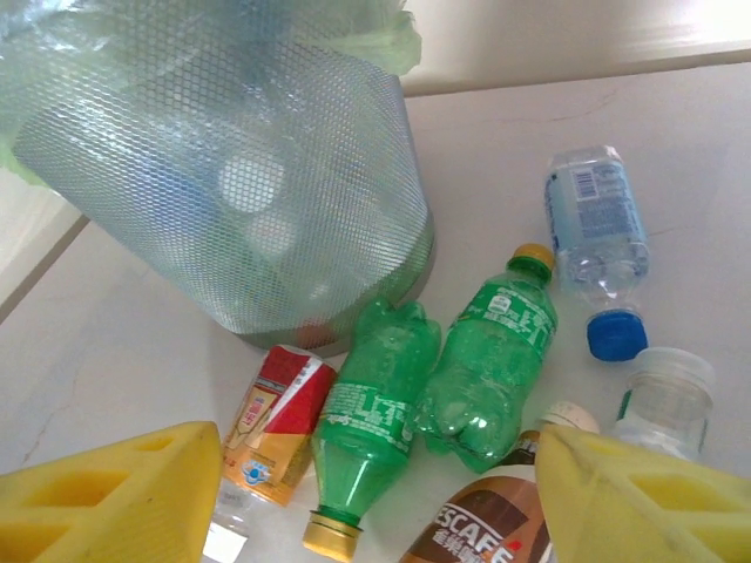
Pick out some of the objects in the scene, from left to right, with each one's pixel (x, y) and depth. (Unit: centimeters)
metal mesh trash can: [266, 169]; 23.1 cm
red orange drink carton: [268, 453]; 28.1 cm
green plastic bottle: [362, 439]; 26.2 cm
green plastic bottle: [471, 406]; 25.0 cm
brown Nescafe bottle: [498, 517]; 21.9 cm
clear water bottle: [599, 236]; 29.6 cm
clear water bottle: [665, 408]; 23.4 cm

